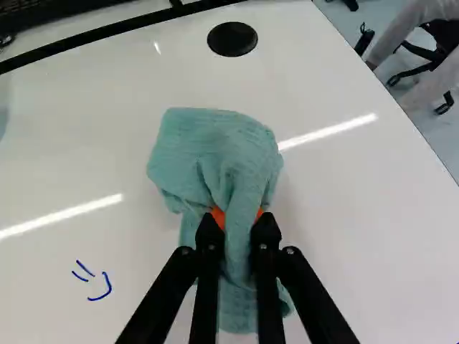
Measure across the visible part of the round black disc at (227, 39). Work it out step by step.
Actual span ≈ 9.1 cm
Edge pixels: (206, 39), (257, 39)
Apparent span = 257 - 206 = 51 px
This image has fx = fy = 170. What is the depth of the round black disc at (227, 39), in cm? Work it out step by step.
Distance from the camera = focal length * actual span / apparent span = 170 * 9.1 / 51 = 30.3 cm
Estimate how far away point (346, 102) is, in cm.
26.1
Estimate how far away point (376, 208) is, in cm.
21.3
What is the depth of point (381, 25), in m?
1.452
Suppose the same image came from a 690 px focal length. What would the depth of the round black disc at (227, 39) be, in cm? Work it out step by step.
Distance from the camera = focal length * actual span / apparent span = 690 * 9.1 / 51 = 123.1 cm
